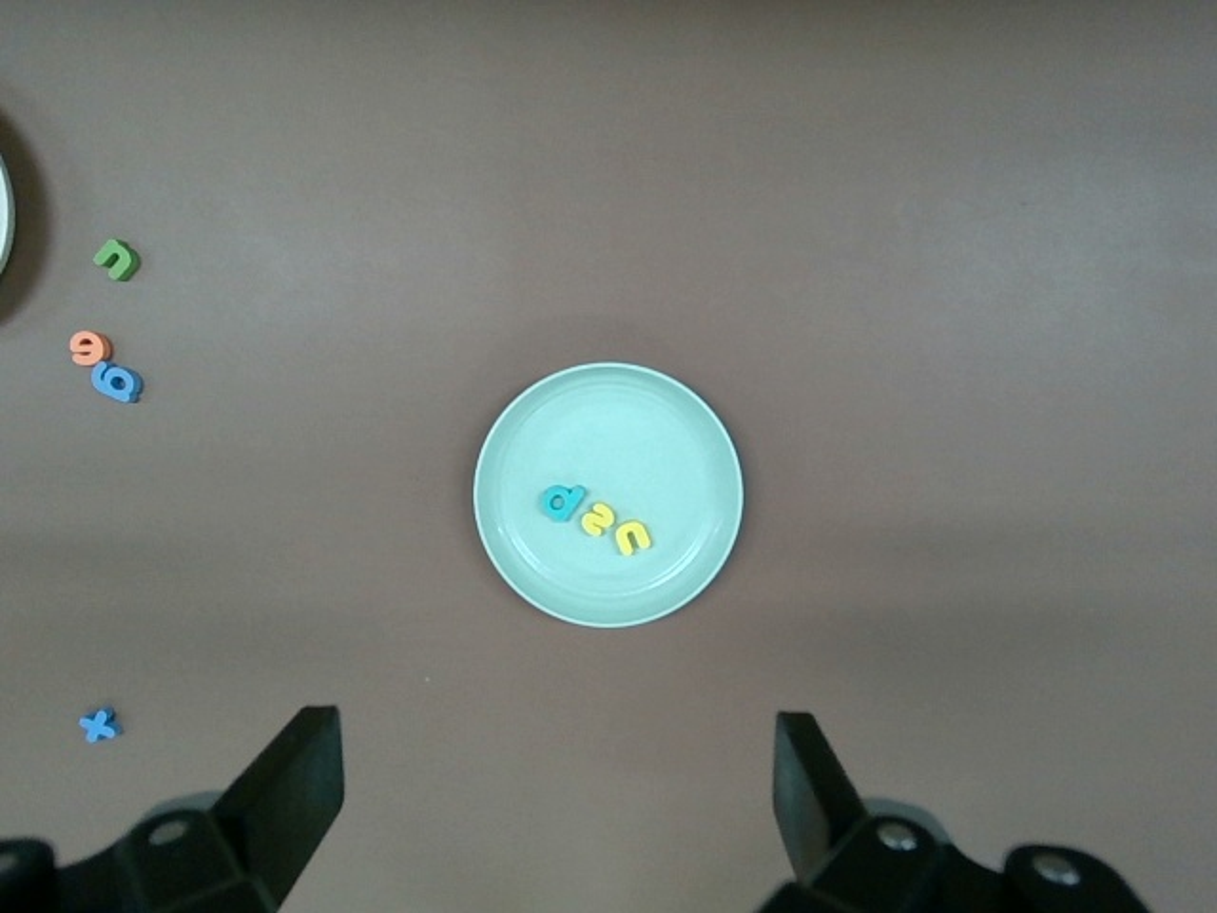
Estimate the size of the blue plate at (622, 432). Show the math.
Actual size: about 19.9 cm
Edges: (474, 495), (742, 495)
Apparent size = 742 - 474 = 268 px
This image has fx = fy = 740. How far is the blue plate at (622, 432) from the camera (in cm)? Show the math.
Distance = focal length * actual size / apparent size = 740 * 19.9 / 268 = 54.9 cm
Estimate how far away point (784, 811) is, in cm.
13.7
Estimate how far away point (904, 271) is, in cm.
54.4
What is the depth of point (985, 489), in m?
0.56
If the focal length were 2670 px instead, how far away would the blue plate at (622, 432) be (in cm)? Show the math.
Distance = focal length * actual size / apparent size = 2670 * 19.9 / 268 = 198.3 cm
